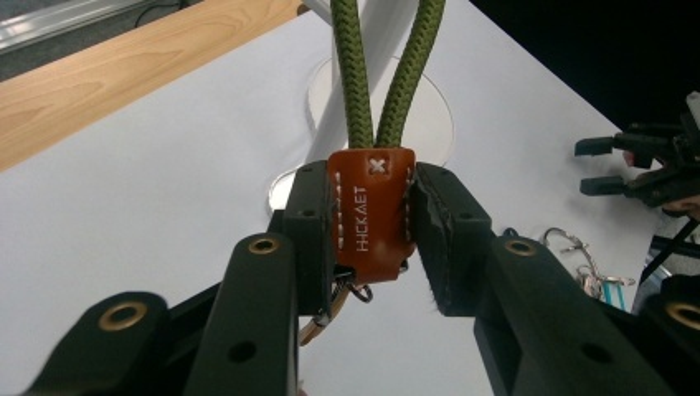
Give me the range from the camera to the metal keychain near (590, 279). 38.4 cm.
